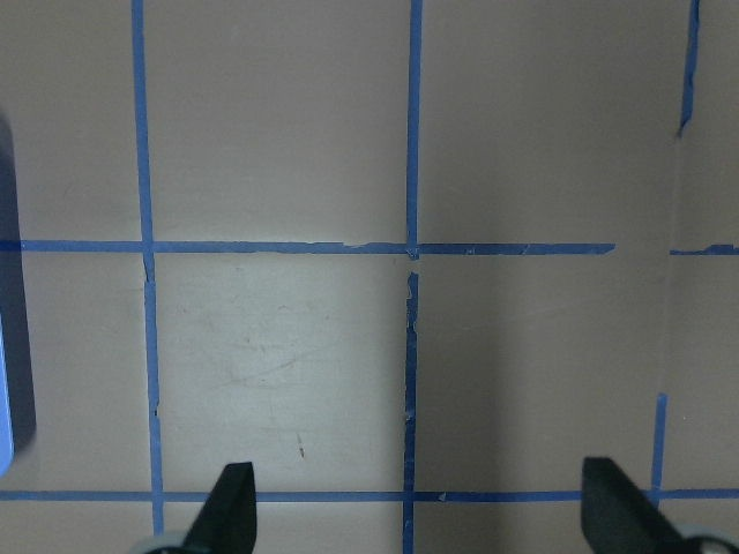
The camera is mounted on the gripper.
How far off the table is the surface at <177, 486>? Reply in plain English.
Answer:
Its height is 0.0 centimetres.
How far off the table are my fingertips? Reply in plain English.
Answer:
The tips are 33.7 centimetres up.
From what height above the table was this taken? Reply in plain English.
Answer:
It's 48.9 centimetres up.
